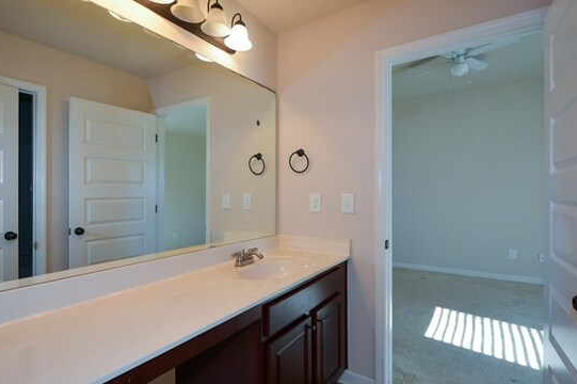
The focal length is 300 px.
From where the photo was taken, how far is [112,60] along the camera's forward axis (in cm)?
129

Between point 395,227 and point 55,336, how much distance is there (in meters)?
4.83

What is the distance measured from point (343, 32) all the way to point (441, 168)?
333 centimetres

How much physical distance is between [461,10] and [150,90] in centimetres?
170

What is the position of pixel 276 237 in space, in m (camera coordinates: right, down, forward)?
(-0.09, 0.34, 2.20)

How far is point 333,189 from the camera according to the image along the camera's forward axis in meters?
2.01

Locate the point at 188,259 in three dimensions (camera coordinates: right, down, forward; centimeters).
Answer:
(-52, 35, 152)

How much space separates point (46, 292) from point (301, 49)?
2021 mm

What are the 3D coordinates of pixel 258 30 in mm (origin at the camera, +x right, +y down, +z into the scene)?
(-211, -1120, 2051)

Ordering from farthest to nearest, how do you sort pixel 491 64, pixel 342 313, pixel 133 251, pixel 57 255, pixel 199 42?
1. pixel 491 64
2. pixel 342 313
3. pixel 199 42
4. pixel 133 251
5. pixel 57 255

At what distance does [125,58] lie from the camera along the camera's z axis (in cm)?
134

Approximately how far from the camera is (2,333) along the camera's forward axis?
849mm

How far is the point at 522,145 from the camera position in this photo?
4.07 m

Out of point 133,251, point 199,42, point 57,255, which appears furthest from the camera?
point 199,42

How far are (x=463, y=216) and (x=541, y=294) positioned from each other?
1.27 meters

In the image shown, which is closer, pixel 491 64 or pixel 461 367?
pixel 461 367

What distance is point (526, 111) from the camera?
4.02 metres

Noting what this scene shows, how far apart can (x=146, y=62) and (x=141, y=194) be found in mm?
646

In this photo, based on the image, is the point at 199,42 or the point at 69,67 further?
the point at 199,42

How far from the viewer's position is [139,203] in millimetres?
1401

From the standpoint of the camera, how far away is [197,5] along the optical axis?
140 cm

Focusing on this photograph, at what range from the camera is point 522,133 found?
4060 millimetres

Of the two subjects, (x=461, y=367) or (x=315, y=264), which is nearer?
(x=315, y=264)
